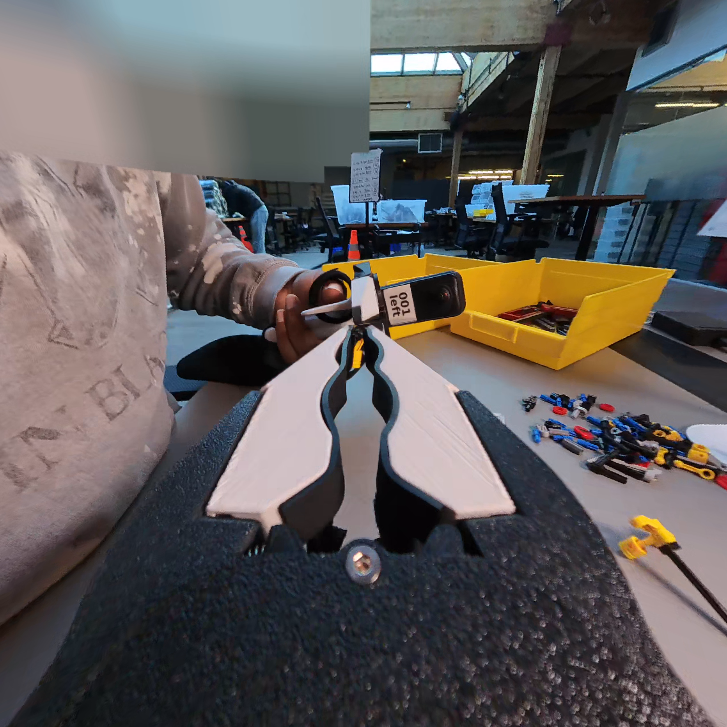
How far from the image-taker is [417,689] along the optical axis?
0.040 m

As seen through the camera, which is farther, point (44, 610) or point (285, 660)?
point (44, 610)

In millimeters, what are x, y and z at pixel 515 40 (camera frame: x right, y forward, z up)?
(1899, 3953, 4039)

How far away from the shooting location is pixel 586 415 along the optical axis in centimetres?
32.5

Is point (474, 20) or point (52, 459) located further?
point (474, 20)

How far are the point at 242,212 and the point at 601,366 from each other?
422.3 centimetres

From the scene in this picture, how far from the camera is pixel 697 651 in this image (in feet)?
0.492

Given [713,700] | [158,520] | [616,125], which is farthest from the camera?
[616,125]

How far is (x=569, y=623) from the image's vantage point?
45mm

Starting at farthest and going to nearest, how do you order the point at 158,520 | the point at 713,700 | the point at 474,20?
the point at 474,20
the point at 713,700
the point at 158,520

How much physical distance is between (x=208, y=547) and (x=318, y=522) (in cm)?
2.5

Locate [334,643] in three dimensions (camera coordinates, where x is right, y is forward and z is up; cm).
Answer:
(-0.4, 4.3, -3.9)

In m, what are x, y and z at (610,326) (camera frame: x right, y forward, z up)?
(0.352, 0.449, 0.052)

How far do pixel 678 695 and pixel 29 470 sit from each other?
0.880 ft

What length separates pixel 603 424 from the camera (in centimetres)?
29.5

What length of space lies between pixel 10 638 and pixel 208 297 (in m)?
0.318

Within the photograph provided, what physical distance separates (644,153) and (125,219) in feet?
21.035

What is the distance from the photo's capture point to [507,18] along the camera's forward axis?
3874 mm

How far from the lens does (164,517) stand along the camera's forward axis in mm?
62

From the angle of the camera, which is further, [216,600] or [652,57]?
[652,57]

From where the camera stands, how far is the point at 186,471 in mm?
72

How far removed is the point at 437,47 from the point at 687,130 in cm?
324.0

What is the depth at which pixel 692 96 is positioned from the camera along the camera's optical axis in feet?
12.923
